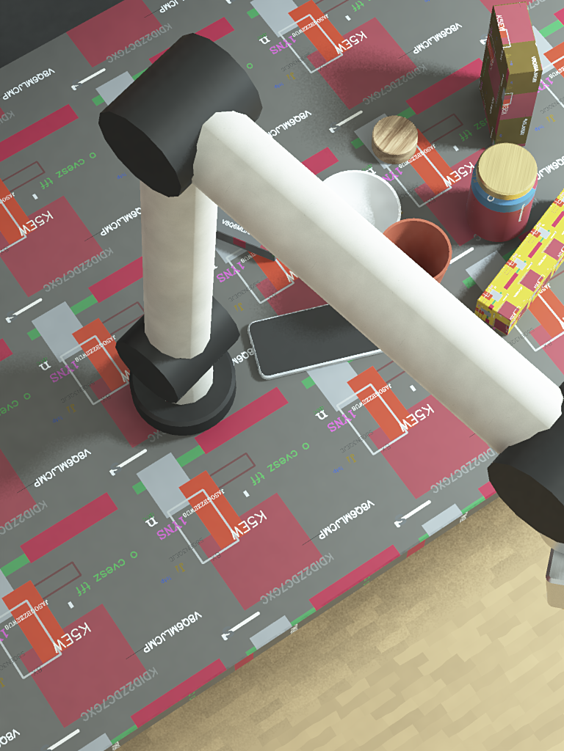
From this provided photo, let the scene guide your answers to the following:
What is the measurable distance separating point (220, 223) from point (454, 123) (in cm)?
31.9

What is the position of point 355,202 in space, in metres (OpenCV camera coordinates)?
(0.087, -0.206, 2.146)

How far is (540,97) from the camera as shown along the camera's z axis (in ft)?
7.25

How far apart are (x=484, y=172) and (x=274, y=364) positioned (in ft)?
1.06

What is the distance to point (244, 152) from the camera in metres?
1.43

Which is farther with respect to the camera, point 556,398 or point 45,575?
point 45,575

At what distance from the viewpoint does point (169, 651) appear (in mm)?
1930

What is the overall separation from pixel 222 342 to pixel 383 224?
1.031 feet

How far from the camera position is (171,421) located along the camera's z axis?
2.00 metres

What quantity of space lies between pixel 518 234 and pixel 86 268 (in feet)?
1.67

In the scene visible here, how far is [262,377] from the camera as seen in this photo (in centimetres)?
205.5

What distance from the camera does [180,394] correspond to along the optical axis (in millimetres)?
1908

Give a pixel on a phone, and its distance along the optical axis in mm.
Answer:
[305,342], 2068 mm

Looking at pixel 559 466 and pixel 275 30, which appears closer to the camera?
pixel 559 466

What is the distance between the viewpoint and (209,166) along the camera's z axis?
143.4cm

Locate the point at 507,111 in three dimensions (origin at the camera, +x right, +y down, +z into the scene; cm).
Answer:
(26.3, -30.9, 210.0)

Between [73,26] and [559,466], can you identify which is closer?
[559,466]

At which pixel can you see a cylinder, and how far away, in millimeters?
(394, 139), 2157 millimeters

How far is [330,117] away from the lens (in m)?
2.20
